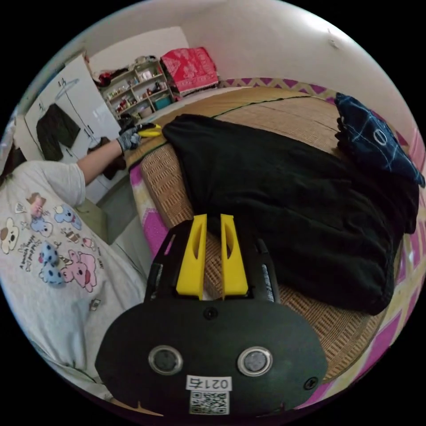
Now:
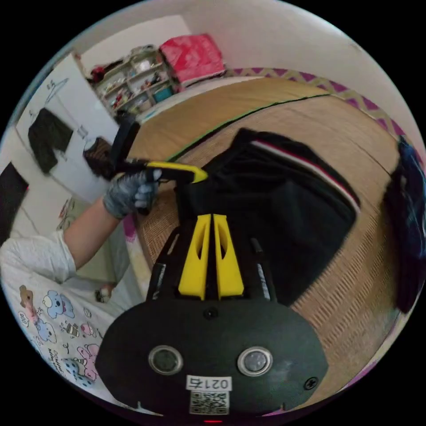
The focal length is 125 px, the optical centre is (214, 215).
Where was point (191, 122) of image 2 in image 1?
hidden
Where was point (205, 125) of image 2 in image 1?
hidden
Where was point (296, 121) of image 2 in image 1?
[268, 113]
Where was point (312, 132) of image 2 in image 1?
[278, 117]
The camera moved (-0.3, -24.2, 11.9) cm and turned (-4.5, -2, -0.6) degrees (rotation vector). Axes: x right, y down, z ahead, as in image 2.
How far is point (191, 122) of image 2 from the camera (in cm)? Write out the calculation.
Same point in image 1: hidden, so can't triangulate
Depth ≈ 55.1 cm
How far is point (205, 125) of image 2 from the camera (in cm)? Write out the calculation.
Same point in image 1: hidden, so can't triangulate
Depth ≈ 48.4 cm
